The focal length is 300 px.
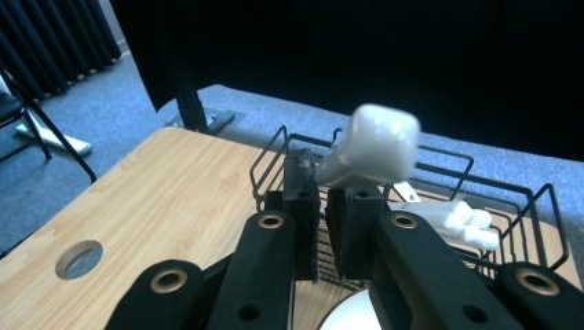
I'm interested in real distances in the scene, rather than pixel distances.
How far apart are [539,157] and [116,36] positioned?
2656 mm

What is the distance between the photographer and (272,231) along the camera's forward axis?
7.1 centimetres

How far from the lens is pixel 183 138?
0.50 meters

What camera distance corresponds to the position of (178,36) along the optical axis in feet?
4.08

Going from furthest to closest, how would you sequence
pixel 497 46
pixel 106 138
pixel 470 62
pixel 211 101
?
pixel 211 101
pixel 106 138
pixel 470 62
pixel 497 46

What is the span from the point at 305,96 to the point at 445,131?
0.59 metres

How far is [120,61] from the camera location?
2148 millimetres

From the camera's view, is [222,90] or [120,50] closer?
[222,90]

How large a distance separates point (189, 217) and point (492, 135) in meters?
1.14

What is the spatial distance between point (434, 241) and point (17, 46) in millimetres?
2254

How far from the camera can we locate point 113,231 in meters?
0.37

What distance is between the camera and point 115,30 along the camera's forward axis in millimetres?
2113

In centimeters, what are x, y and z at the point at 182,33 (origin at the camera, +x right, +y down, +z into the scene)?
(-46.0, -55.6, 125.0)

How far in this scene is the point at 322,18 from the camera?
1060 mm

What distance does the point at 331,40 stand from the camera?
3.613ft

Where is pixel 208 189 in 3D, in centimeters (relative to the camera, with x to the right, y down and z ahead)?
(-11.5, 3.2, 41.4)

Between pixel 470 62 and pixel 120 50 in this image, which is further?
pixel 120 50

